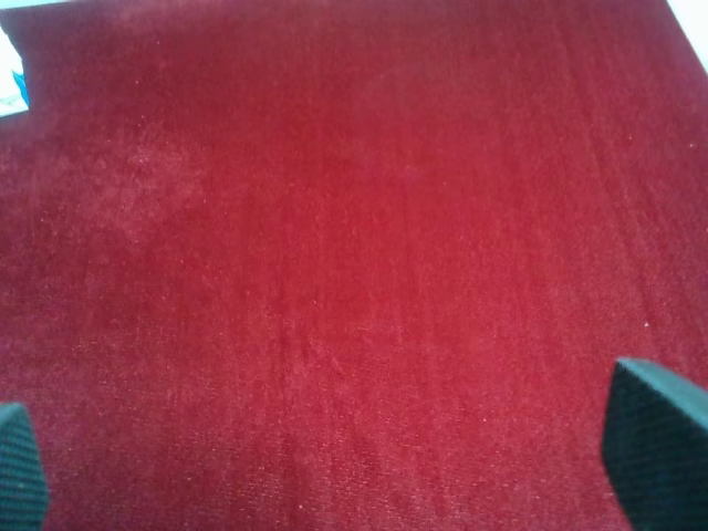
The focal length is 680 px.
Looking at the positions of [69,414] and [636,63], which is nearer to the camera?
[69,414]

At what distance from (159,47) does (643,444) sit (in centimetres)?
54.1

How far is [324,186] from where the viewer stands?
1.537ft

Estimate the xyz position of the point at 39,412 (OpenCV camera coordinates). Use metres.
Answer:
(-0.182, 0.075, 0.388)

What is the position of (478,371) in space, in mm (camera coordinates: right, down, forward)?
(67, 52, 389)

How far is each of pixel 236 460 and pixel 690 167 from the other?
351 mm

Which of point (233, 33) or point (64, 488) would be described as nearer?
point (64, 488)

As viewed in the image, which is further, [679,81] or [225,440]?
[679,81]

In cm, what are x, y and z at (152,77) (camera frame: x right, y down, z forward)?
(-16.3, -15.8, 53.6)

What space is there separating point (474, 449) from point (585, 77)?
0.30m

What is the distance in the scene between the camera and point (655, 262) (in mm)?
423

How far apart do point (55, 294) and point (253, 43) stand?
25.8 centimetres

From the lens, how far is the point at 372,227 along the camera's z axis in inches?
17.63

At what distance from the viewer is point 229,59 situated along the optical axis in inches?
21.43

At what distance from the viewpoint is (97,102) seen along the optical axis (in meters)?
0.52

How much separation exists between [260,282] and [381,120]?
160 millimetres

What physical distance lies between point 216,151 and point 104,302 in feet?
0.45

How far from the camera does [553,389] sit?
381 mm

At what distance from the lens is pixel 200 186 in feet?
1.55

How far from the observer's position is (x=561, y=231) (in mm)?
439

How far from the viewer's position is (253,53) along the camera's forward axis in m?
0.55
